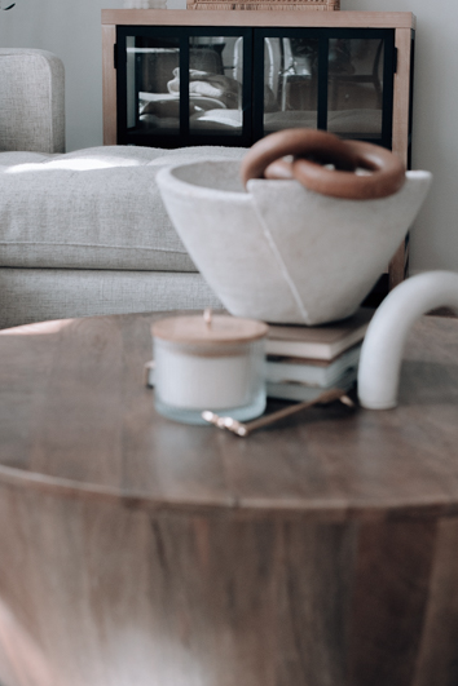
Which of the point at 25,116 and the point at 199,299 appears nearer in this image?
the point at 199,299

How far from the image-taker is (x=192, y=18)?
3.09 m

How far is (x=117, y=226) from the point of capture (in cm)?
221

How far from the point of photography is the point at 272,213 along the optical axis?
3.16ft

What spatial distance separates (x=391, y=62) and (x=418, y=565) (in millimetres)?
2460

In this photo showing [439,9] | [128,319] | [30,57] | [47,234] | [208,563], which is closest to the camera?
[208,563]

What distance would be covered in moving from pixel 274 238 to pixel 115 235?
1.27 m

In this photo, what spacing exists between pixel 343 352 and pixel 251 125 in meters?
2.22

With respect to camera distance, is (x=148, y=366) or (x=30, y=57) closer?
(x=148, y=366)

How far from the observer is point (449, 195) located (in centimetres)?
346

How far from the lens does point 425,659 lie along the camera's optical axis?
880mm

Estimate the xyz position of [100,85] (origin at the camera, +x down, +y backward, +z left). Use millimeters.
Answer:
(-919, -3629, 460)

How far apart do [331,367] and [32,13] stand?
2.92 meters

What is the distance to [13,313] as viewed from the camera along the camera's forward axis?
2259 mm

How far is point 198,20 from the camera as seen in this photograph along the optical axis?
3.09m

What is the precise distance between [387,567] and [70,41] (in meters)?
3.12

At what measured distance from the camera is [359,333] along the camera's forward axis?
1.09 m

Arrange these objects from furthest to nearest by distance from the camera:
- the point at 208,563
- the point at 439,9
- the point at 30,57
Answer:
the point at 439,9, the point at 30,57, the point at 208,563

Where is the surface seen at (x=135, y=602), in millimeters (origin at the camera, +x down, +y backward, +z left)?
(215, -878, 77)

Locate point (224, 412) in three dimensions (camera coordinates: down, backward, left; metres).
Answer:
(0.06, -0.96, 0.00)

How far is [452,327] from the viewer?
137cm

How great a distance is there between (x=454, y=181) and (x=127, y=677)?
278 cm

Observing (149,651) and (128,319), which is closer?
(149,651)
